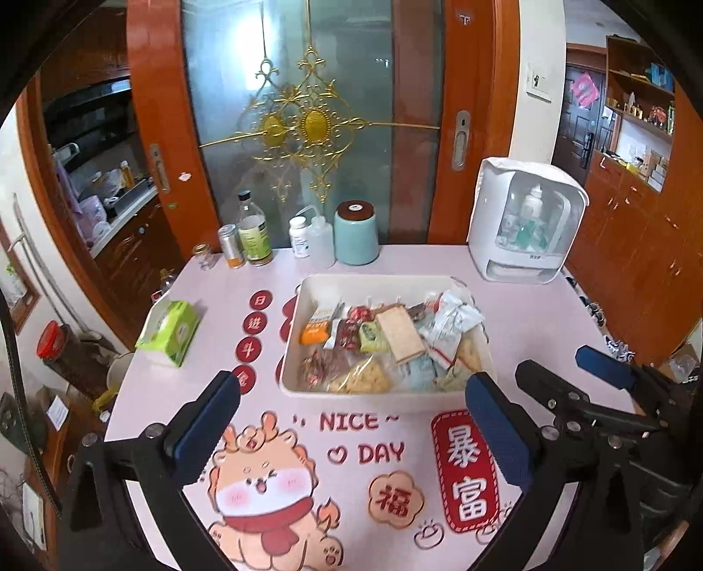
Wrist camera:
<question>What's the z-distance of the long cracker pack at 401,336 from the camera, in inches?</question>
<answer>Depth: 17.9 in.</answer>
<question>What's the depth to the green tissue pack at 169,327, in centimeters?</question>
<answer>The green tissue pack at 169,327 sits about 44.5 cm away.</answer>
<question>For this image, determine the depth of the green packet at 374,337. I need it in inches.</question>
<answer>Roughly 17.8 in.</answer>
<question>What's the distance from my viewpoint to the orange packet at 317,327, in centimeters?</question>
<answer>Close to 45.5 cm.</answer>
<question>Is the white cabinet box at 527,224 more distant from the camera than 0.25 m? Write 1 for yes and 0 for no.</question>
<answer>1</answer>
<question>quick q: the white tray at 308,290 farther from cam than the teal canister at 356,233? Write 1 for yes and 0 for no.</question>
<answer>0</answer>
